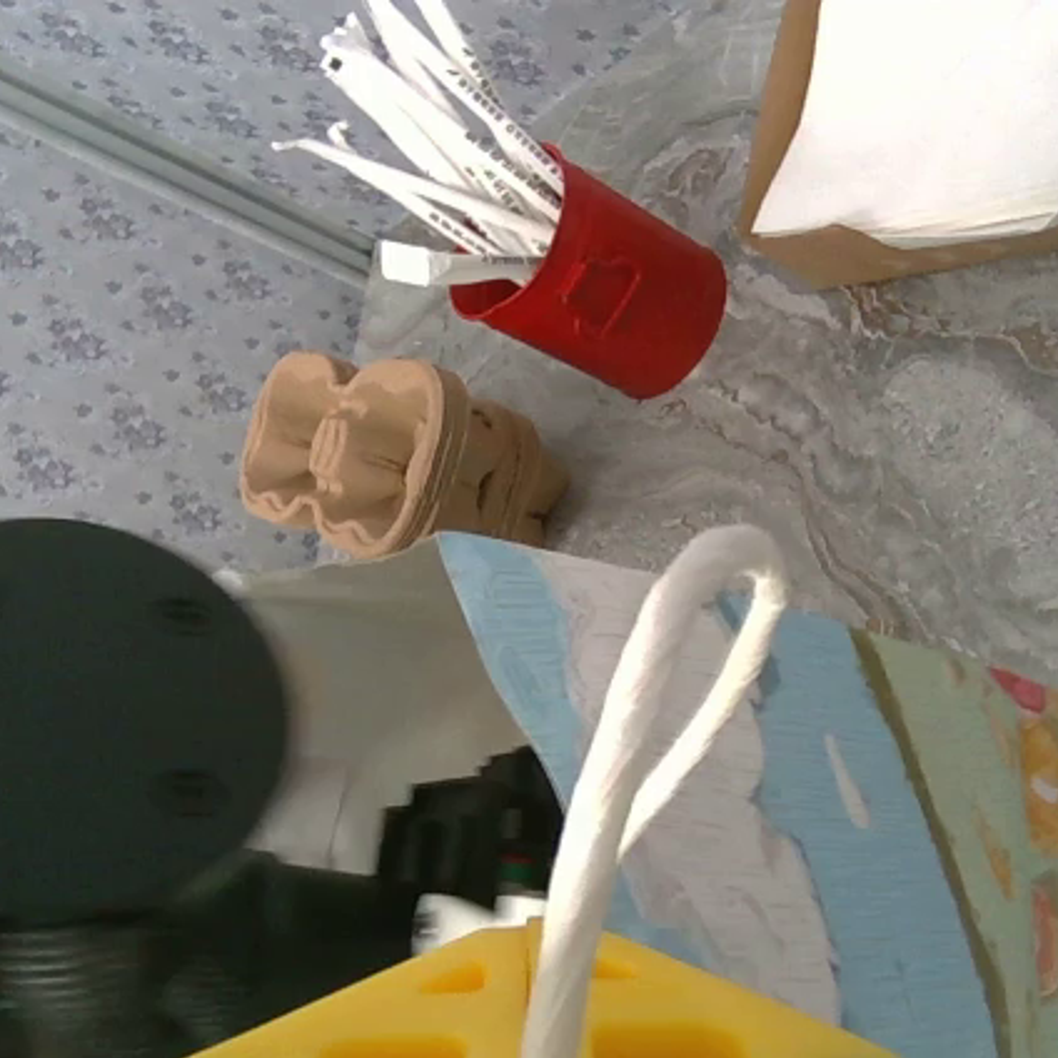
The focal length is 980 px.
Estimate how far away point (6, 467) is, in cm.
78.6
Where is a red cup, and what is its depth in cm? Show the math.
Location: (625, 298)
Opposite edges: (556, 355), (648, 215)
Size in the image = sqrt((648 - 556)**2 + (355 - 215)**2) = 168 px
Physical size ~ 8.2 cm
Distance = focal length * physical size / size in the image = 980 * 8.2 / 168 = 47.8 cm
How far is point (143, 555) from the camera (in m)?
0.14
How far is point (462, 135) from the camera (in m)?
0.48
